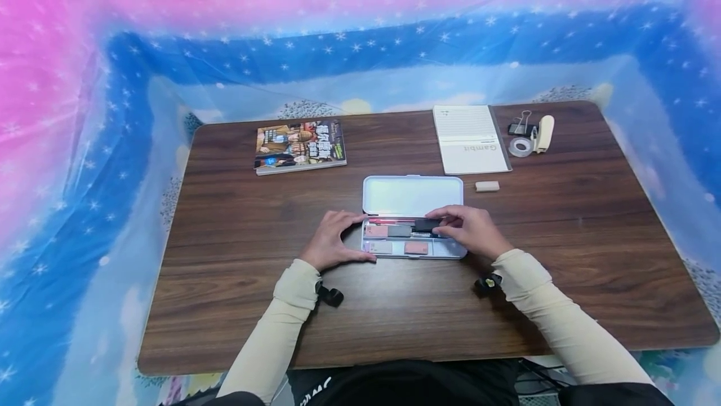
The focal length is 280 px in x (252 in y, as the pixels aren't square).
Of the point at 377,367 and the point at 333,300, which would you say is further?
the point at 333,300

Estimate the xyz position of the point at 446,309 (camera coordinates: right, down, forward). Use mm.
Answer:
(146, 209, 506)

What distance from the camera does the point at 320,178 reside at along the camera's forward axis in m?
0.632

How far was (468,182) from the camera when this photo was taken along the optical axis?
2.040 feet

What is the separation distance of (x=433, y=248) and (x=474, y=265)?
0.085 meters

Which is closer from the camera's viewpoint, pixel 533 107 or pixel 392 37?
pixel 392 37

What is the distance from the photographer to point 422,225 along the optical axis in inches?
21.71

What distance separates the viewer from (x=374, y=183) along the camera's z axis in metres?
0.575

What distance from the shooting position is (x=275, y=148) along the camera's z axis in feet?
2.132

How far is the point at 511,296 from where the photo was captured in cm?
43.1

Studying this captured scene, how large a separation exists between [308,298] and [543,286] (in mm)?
359

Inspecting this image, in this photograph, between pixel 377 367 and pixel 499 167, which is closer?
pixel 377 367

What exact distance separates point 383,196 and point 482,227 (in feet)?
0.658

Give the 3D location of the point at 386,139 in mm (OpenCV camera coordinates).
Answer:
(50, -173, 670)

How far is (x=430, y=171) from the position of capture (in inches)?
24.74

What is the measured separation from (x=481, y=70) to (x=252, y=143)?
0.554m

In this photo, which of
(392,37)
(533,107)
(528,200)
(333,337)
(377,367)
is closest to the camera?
(377,367)

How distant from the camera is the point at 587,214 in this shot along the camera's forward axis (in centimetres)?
58.4

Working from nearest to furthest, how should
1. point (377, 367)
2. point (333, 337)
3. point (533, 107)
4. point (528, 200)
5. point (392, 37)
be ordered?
point (377, 367)
point (333, 337)
point (392, 37)
point (528, 200)
point (533, 107)

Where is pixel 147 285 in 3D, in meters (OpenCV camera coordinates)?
(-0.398, 0.162, 0.514)

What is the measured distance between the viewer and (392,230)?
55.5 cm

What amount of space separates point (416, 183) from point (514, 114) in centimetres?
35.7

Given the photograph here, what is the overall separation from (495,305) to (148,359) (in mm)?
614
